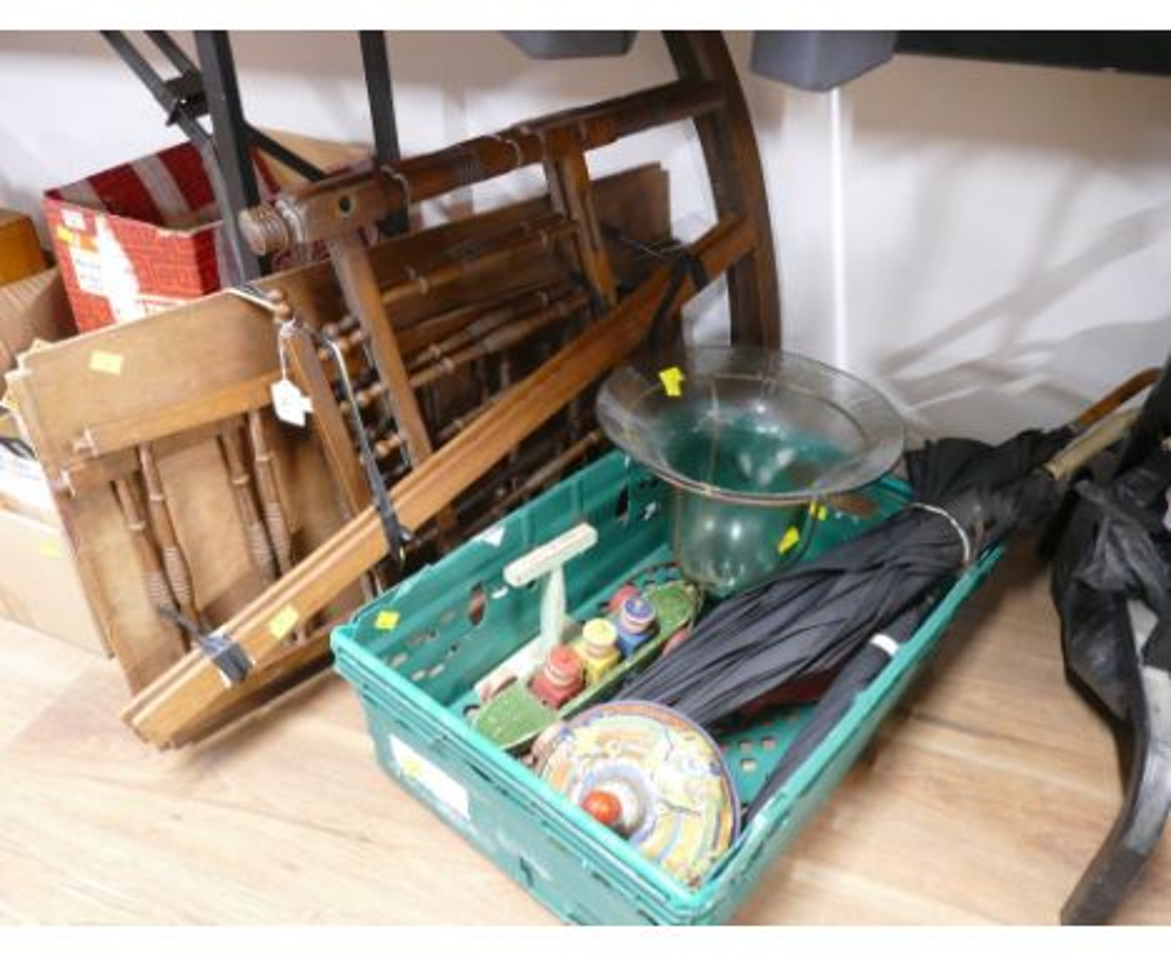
### From this photo, how wide is the wooden slat at 434,484? No need to be exact. Answer in a sentence.
That'd be about 4 centimeters.

### what depth is the wooden slat at 434,484 at
No need to be exact. Tell me briefly.
Close to 133 centimeters.

### Depth reading at the colourful painted disc? No need to be exact. Answer in a sentence.
It's roughly 117 centimeters from the lens.

